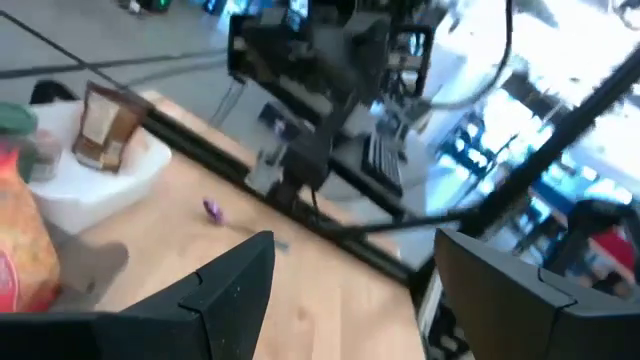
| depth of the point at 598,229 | 0.75 metres. |
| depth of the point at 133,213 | 0.45 metres. |
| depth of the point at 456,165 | 4.77 metres. |
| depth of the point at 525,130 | 4.34 metres. |
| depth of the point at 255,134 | 2.96 metres. |
